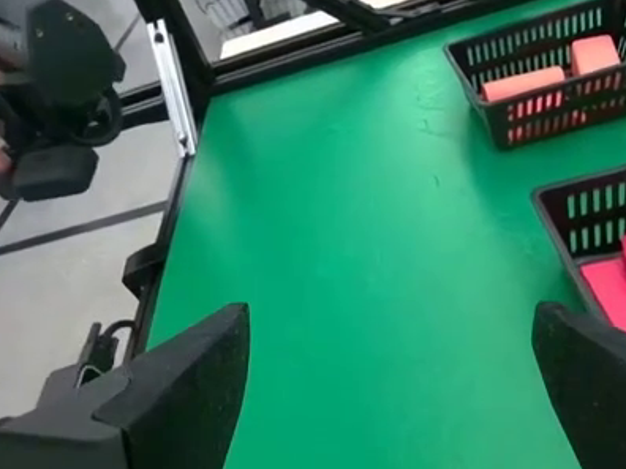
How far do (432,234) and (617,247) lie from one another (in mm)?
111

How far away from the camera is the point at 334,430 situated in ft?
0.871

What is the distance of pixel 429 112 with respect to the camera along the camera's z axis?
0.444m

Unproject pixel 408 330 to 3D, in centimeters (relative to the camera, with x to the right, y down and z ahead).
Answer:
(5.6, 5.6, 29.4)

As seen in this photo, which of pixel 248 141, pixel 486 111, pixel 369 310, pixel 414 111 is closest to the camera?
pixel 369 310

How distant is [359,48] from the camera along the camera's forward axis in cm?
56.1

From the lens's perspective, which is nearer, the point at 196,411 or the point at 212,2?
the point at 196,411

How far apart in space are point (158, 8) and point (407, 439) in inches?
19.09

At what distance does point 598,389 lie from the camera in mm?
81

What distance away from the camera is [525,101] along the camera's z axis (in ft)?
1.127

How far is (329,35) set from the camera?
1.959 ft

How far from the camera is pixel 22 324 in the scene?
1.731m

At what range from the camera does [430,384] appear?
0.267 m

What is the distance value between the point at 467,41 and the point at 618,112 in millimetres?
129

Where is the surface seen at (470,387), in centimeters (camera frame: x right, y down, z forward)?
(8.1, 7.9, 25.8)

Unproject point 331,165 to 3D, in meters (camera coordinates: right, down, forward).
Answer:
(0.016, -0.059, 0.433)

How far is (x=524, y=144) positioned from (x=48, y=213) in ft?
7.296

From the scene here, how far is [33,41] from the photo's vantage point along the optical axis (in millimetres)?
258

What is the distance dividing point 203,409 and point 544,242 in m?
0.278

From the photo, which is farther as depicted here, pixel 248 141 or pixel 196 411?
pixel 248 141

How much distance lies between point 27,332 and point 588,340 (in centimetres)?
190.2

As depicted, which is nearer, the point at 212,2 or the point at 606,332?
the point at 606,332

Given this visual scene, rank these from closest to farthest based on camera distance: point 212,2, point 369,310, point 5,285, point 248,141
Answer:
point 369,310, point 248,141, point 5,285, point 212,2
